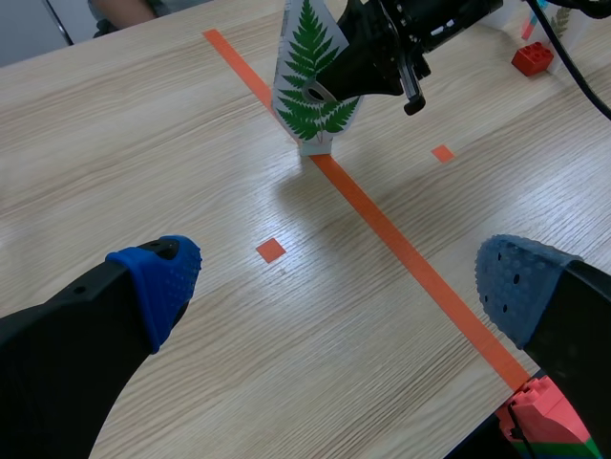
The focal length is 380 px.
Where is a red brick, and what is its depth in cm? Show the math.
Position in the image: (533, 59)
Edge pixels: (519, 49), (546, 69)
Apparent size = √((546 − 519)² + (69 − 49)²) = 34 px
True size ≈ 4.4 cm
Distance from the camera = focal length × true size ÷ apparent size = 380 × 4.4 ÷ 34 = 49.2 cm
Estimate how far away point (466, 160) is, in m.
0.405
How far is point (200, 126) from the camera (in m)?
0.416
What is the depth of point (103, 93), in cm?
43.7
